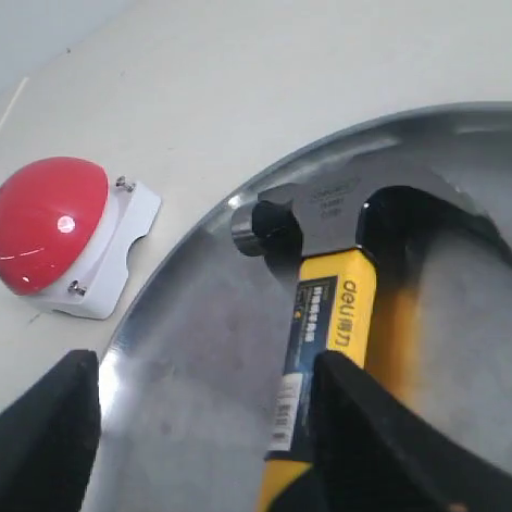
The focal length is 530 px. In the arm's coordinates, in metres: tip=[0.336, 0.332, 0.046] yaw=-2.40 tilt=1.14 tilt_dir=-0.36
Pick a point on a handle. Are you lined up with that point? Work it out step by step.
Handle: at (328, 315)
Where the gripper would land if it went straight down: (375, 450)
Offset right in the image ≈ 0.008 m, after correcting for the viewing angle (in raw pixels, the point is left of the landing spot)
Offset up in the image ≈ 0.032 m
Image right, in the arm's axes = (cos(yaw), sin(yaw)) = (cos(-2.40), sin(-2.40)) = (-0.737, -0.675)
Image up, in the arm's axes = (-sin(yaw), cos(yaw)) = (0.675, -0.737)
Move = offset right × image right + offset up × image up = 0.008 × (-0.737, -0.675) + 0.032 × (0.675, -0.737) = (0.016, -0.029) m
Goal = tip + move = (0.336, 0.332) + (0.016, -0.029) = (0.352, 0.303) m
Distance to move = √(0.016² + (-0.029)²) = 0.033 m
Lined up (within 0.02 m)? 0.033 ≥ 0.02, so no
